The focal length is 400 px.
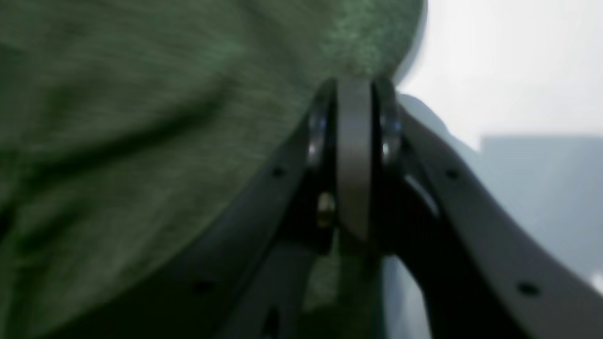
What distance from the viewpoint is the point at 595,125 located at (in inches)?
4.27

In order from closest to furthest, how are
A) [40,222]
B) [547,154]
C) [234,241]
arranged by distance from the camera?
1. [234,241]
2. [547,154]
3. [40,222]

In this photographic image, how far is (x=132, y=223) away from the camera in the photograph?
153mm

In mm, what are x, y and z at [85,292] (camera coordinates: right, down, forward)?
(-75, 43, 160)

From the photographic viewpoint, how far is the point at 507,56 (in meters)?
0.11

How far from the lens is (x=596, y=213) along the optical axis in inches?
4.49

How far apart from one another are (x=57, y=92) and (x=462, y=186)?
0.472ft

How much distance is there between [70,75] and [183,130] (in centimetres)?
4.5

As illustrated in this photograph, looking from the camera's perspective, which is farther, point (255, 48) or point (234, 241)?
point (255, 48)

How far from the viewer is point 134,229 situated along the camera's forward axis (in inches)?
6.01

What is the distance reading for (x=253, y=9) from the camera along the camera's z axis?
135mm

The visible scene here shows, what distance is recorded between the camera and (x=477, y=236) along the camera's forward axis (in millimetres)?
63

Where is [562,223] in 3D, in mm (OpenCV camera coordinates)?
(83, 18, 118)

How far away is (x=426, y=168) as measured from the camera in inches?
3.15

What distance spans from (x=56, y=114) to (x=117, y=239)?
0.161 ft

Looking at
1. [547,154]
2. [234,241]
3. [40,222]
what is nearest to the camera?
[234,241]

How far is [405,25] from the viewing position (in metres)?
0.12

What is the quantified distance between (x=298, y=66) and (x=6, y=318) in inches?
5.69

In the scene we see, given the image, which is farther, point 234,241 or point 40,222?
point 40,222

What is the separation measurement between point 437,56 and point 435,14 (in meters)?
0.01

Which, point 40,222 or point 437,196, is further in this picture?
point 40,222

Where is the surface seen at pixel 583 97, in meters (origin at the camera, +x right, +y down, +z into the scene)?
(0.085, -0.021, 0.108)

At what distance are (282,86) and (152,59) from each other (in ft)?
0.16
